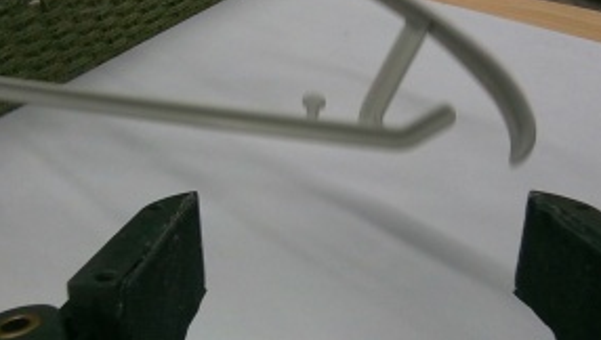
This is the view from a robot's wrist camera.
**Give me the range from the camera to the spot at pixel (x=234, y=108). (Unit: mm)**
349

**Give me the range from the camera to the spot at pixel (x=381, y=280). (Unit: mm)**
241

**Give me the range from the camera to the spot at pixel (x=232, y=160). (Unit: mm)**
327

**Give me the range from the camera to the spot at pixel (x=129, y=185). (Unit: mm)**
323

**Give me the range from the camera to the spot at pixel (x=40, y=294). (Unit: mm)**
266

**Give me the range from the camera to the spot at pixel (x=139, y=175). (Unit: mm)**
329

**So how far away from us is the spot at pixel (x=450, y=105) in this picture? (Unit: mm)**
331

**In the actual world, the spot at pixel (x=450, y=105) is how far from the spot at pixel (x=129, y=185)? (Unit: mm)**
236

